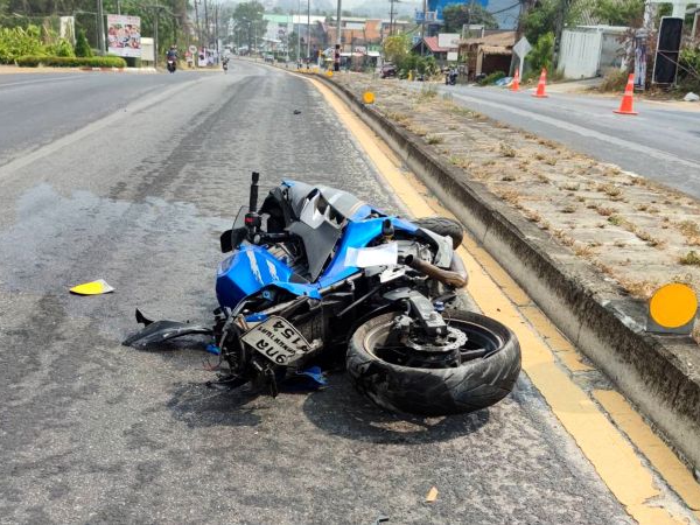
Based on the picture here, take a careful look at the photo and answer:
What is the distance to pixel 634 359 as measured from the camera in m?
3.42

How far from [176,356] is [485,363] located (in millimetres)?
1576

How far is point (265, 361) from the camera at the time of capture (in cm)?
310

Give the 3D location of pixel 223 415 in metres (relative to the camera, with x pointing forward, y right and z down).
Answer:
(3.14, -0.53, 0.64)

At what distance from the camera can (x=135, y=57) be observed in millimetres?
68564

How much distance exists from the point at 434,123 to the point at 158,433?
1097 cm

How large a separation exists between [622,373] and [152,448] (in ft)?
6.94

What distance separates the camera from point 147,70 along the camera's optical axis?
6259 centimetres

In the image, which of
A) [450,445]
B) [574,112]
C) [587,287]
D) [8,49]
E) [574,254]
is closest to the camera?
[450,445]

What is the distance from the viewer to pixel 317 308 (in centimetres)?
335

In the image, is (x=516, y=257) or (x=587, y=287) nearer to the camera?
(x=587, y=287)

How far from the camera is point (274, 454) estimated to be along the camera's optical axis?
285 centimetres

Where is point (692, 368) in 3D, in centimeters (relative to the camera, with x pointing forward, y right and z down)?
(304, 136, 42)

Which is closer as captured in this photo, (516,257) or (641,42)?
(516,257)

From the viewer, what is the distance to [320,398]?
11.0 ft

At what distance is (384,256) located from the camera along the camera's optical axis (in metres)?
3.58

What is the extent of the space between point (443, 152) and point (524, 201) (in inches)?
116

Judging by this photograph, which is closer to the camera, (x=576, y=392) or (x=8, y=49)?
(x=576, y=392)

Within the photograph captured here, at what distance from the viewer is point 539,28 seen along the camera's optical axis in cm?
5634

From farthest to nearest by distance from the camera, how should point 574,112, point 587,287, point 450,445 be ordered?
1. point 574,112
2. point 587,287
3. point 450,445

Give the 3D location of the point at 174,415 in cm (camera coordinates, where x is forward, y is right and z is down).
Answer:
(311, -73, 63)

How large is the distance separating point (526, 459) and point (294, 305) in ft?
3.75

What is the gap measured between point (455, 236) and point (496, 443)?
2238 millimetres
